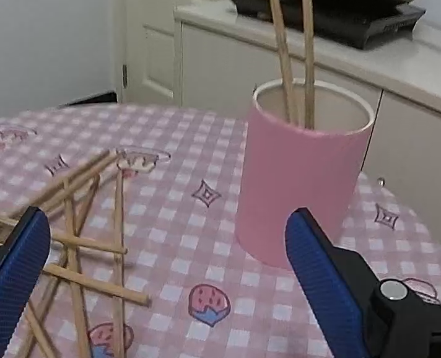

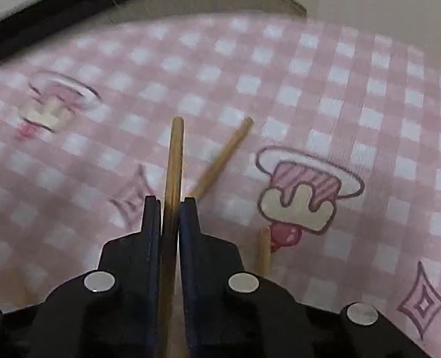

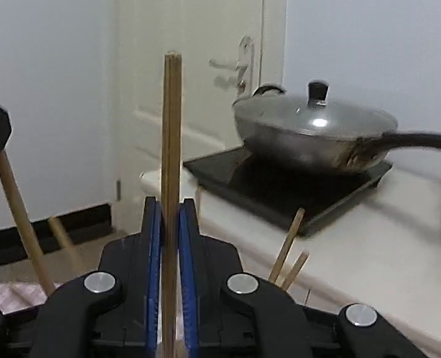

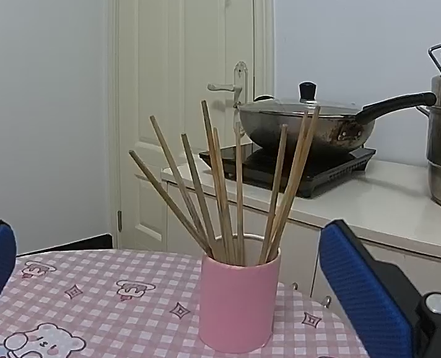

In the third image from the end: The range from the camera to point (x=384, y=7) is 37.6cm.
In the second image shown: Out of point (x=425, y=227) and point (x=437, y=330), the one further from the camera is point (x=425, y=227).
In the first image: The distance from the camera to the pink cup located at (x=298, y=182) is 22.2cm.
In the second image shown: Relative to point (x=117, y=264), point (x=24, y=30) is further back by 120.9cm.
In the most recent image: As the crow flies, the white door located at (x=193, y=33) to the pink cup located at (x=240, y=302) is 121.0cm.
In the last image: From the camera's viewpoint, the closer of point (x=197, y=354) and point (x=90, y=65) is point (x=197, y=354).
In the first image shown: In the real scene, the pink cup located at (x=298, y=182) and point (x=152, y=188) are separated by 14.6cm, point to point.
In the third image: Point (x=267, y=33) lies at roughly 100.6cm from the camera.
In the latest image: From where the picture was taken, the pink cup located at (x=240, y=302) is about 36.0cm away.
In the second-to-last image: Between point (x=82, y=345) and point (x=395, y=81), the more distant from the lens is point (x=395, y=81).
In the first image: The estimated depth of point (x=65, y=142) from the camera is 37.3cm.
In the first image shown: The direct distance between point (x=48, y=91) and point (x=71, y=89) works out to 11.9cm.
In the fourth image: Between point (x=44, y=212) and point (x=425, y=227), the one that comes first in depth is point (x=425, y=227).
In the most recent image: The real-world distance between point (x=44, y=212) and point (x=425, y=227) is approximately 166.3cm.
